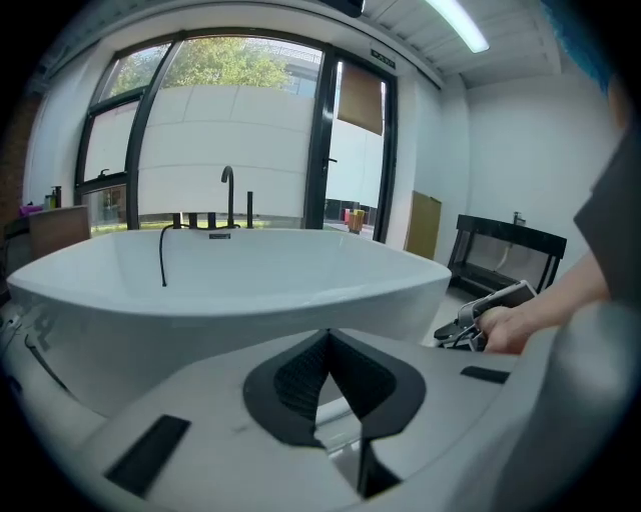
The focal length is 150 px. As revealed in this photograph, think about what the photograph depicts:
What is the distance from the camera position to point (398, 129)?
141.3 centimetres

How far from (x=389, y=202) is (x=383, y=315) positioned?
1.718 metres

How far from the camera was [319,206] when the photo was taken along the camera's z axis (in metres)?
1.406

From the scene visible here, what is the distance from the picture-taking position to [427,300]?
0.314 m

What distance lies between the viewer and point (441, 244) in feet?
5.447

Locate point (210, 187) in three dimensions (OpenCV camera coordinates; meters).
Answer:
(-0.951, -0.547, 1.042)

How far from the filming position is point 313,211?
1391mm

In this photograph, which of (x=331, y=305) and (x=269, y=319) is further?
(x=331, y=305)

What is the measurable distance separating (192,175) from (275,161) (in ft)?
2.394

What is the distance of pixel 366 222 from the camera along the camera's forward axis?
1.693 metres

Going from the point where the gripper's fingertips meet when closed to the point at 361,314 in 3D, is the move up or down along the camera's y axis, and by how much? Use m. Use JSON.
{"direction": "down", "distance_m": 0.044}

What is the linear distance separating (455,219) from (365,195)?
1.152 meters

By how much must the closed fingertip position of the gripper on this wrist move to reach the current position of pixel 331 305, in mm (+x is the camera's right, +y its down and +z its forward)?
(1, 18, 87)

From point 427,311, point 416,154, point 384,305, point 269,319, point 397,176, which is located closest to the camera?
point 269,319

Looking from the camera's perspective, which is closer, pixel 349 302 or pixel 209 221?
pixel 349 302

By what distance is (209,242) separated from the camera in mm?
622

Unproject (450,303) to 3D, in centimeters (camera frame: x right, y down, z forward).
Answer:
(126.5, 51.5, 122.3)

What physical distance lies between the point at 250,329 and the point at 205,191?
4.588 feet

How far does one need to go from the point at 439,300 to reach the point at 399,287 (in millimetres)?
225

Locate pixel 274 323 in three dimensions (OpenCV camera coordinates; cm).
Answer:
(-6.0, 8.8, 17.2)

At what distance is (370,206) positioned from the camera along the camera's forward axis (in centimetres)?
165.3

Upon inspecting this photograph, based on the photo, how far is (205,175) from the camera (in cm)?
99.5

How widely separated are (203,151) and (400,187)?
195.7 cm

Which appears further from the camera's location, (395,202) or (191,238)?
(395,202)

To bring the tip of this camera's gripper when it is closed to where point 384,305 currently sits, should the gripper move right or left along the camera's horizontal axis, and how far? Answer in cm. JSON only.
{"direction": "right", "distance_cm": 9.5}

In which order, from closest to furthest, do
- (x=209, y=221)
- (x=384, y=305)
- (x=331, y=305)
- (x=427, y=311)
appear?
(x=331, y=305), (x=384, y=305), (x=427, y=311), (x=209, y=221)

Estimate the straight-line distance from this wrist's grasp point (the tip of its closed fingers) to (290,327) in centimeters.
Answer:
9.7
